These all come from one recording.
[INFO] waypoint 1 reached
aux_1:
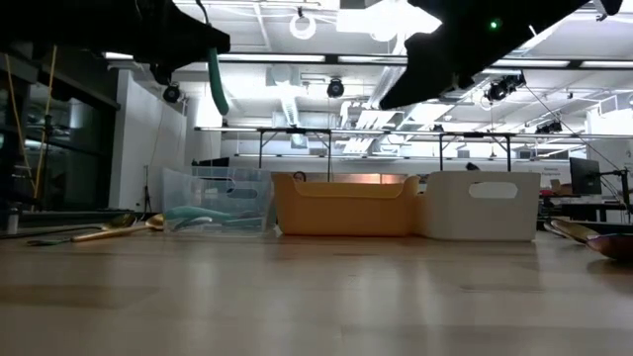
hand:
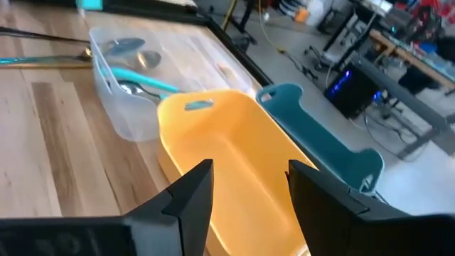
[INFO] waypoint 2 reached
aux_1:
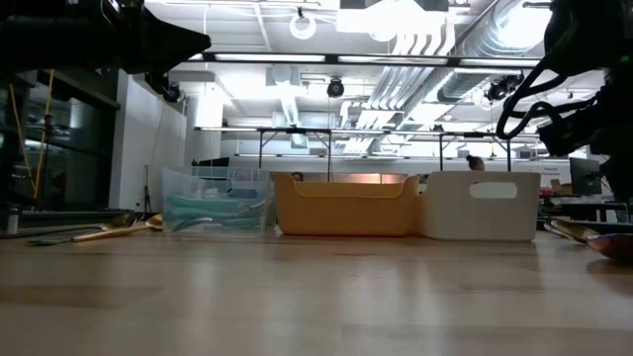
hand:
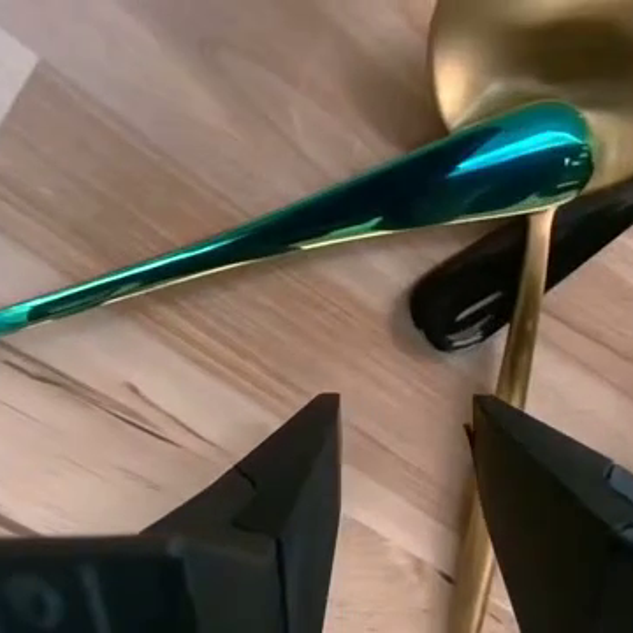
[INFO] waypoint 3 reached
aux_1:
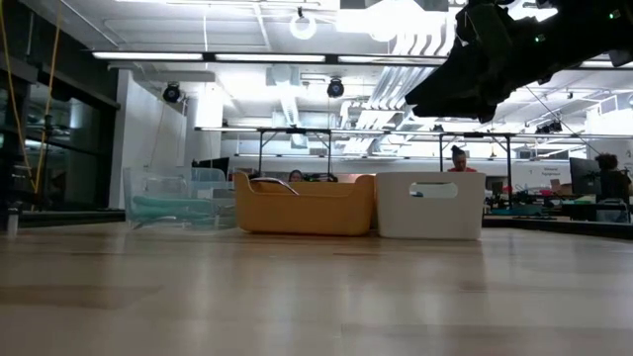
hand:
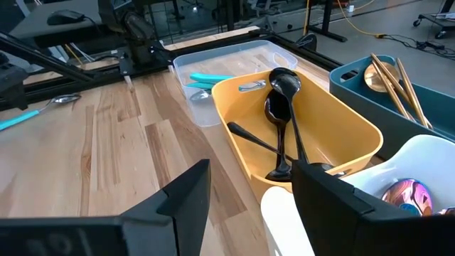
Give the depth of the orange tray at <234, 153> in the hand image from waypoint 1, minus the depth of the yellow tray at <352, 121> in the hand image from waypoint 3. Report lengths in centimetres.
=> 7.3
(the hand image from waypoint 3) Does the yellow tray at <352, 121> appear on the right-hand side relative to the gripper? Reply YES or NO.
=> YES
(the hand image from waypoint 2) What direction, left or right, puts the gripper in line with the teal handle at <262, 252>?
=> left
